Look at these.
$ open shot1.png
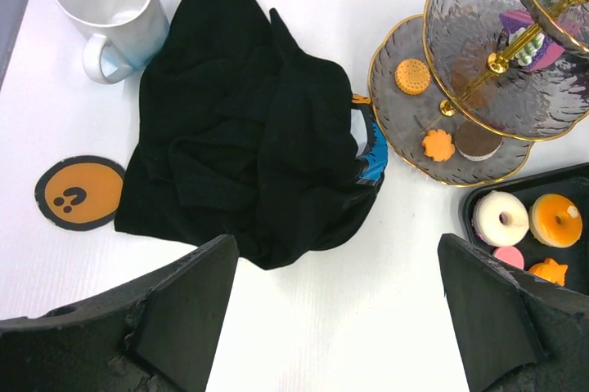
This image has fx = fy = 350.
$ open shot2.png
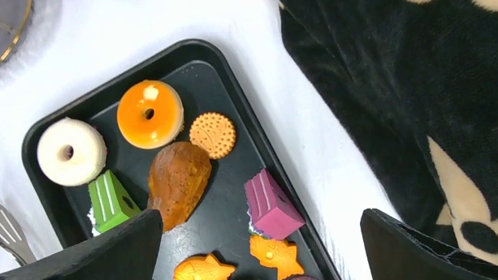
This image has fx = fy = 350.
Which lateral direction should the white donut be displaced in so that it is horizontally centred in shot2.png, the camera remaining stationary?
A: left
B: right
B: right
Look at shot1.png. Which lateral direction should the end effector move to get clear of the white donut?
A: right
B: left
B: left
